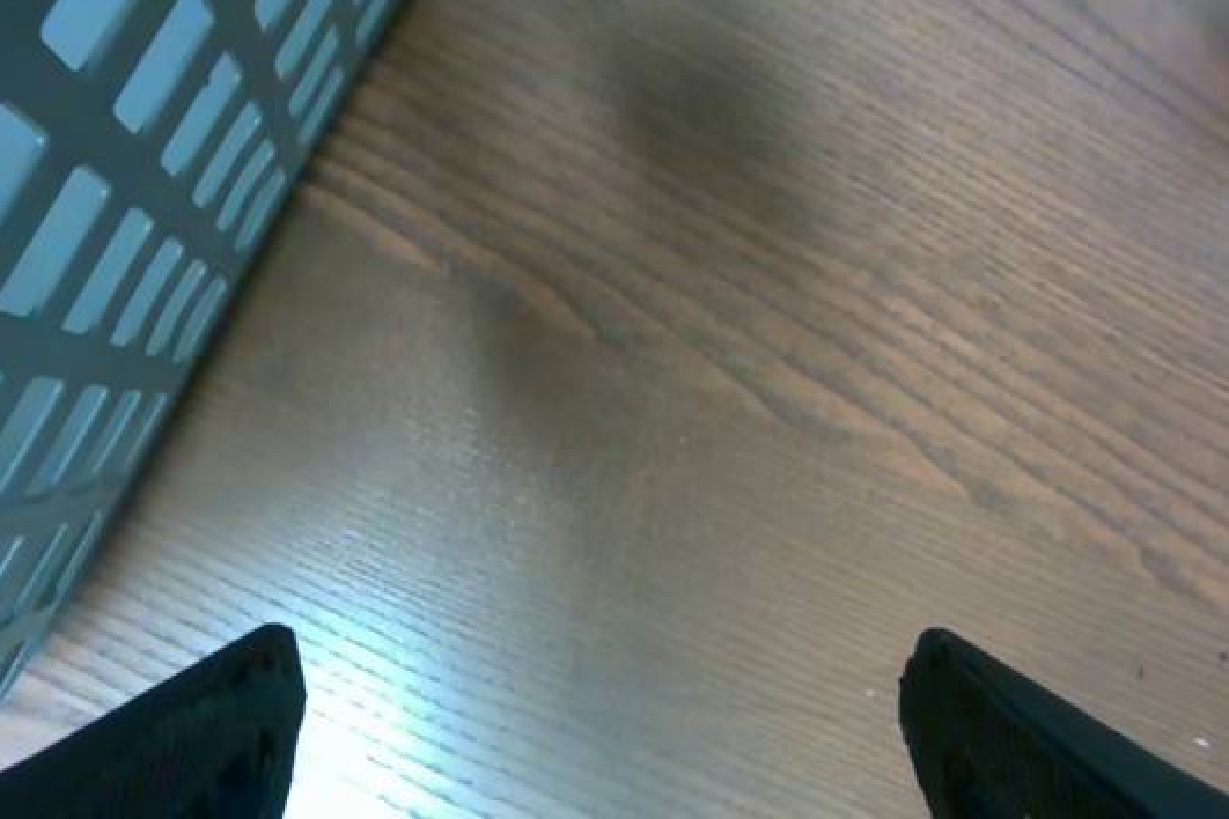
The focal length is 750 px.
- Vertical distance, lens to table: 28 cm
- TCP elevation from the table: 18 cm
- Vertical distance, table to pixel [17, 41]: 17 cm
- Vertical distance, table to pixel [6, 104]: 17 cm
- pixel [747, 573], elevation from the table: 0 cm
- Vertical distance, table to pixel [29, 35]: 17 cm
